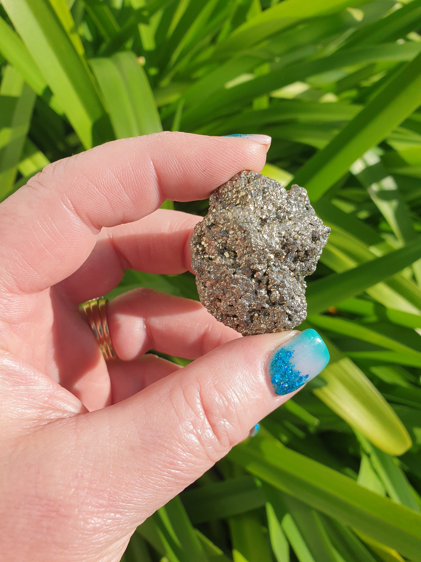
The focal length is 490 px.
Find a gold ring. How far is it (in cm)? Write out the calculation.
Location: (100, 325)
Endpoints: (92, 298), (109, 358)
Size in pixels = sqrt((109 - 92)**2 + (358 - 298)**2) = 62 px
Physical size ~ 1.9 cm
Depth = focal length * physical size / size in pixels = 490 * 1.9 / 62 = 15.0 cm
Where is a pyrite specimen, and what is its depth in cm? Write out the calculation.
Location: (257, 253)
Endpoints: (250, 334), (264, 176)
Size in pixels = sqrt((264 - 250)**2 + (334 - 176)**2) = 159 px
Physical size ~ 3.8 cm
Depth = focal length * physical size / size in pixels = 490 * 3.8 / 159 = 11.7 cm
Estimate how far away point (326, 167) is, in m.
0.146
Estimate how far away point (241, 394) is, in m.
0.108
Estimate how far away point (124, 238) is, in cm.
14.8
